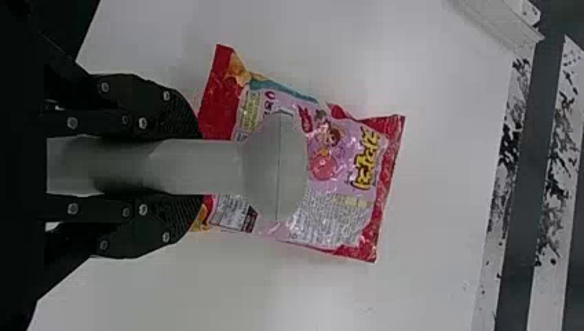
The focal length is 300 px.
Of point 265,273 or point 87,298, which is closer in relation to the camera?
point 87,298

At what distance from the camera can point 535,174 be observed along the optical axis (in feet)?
6.262

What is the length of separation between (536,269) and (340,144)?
7.420ft

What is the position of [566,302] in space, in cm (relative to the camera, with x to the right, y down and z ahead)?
(183.0, 93.9, 201.9)

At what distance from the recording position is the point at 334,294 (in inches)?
14.37

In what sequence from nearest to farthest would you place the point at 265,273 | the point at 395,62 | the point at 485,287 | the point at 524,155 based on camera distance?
the point at 265,273, the point at 395,62, the point at 485,287, the point at 524,155

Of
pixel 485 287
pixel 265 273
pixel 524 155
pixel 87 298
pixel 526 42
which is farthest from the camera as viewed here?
pixel 524 155

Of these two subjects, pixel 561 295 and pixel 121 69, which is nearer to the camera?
pixel 121 69

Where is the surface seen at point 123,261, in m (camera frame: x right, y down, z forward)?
(-0.157, 0.088, 0.269)

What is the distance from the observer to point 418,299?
1.390ft

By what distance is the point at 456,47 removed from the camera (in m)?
0.479

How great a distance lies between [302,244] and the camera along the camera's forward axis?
0.302 metres

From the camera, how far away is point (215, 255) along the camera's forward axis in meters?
0.306

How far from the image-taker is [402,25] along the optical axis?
0.430 metres

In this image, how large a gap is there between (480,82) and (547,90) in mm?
2072

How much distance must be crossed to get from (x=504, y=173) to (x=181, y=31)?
2.009 m

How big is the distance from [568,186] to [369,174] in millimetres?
2531

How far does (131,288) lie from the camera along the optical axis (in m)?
0.272

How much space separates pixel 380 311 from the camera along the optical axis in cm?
39.5

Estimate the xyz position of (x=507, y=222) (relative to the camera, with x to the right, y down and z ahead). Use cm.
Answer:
(125.3, 34.8, 176.3)

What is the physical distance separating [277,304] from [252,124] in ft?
0.663

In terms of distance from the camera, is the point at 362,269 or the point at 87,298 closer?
the point at 87,298

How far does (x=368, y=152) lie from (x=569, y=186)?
2552mm
